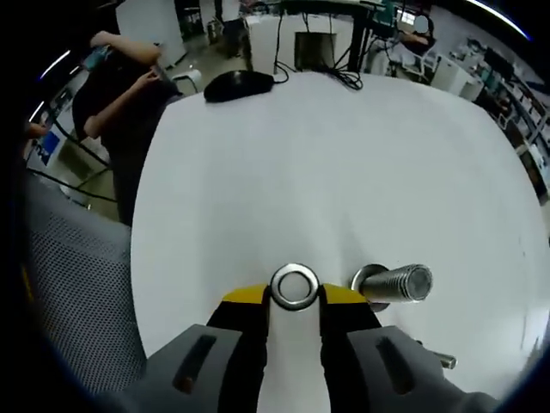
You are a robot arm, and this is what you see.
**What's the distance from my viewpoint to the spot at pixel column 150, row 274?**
126 mm.

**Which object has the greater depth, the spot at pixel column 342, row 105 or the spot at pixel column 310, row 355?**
The spot at pixel column 342, row 105.

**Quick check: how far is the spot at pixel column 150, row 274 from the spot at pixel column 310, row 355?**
154 mm.

